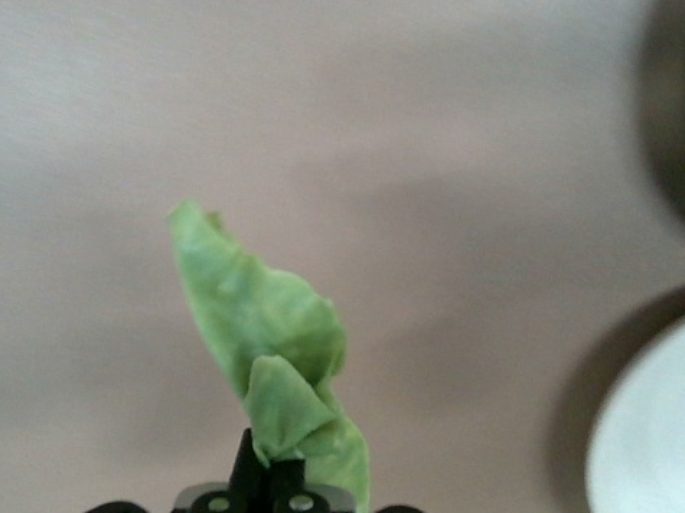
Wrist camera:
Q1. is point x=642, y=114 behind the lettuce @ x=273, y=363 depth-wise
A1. Yes

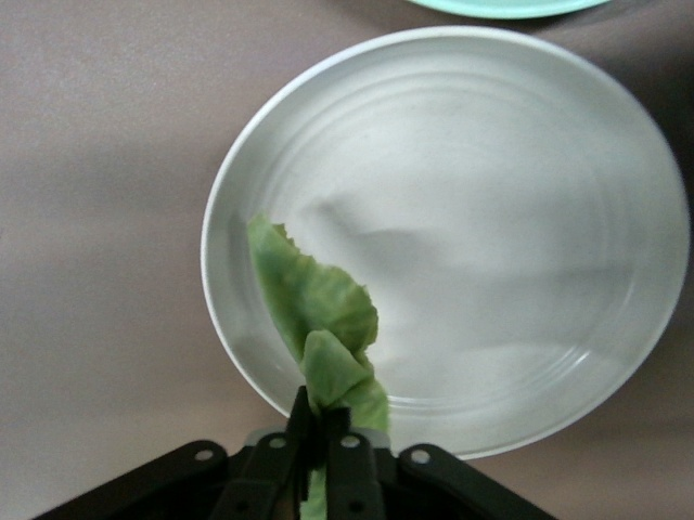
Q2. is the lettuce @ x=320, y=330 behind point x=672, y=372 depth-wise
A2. No

